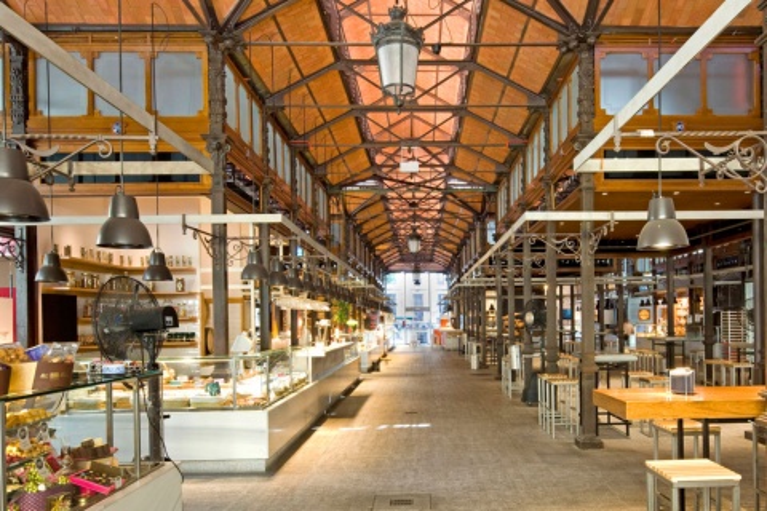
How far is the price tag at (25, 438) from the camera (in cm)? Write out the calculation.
Edge pixels: (23, 426), (25, 450)
Real size ≈ 13.0 cm
Size in pixels = sqrt((25 - 23)^2 + (450 - 426)^2) = 24 px
Focal length ≈ 730 px
Distance from the camera = focal length * real size / size in pixels = 730 * 13.0 / 24 = 395.4 cm
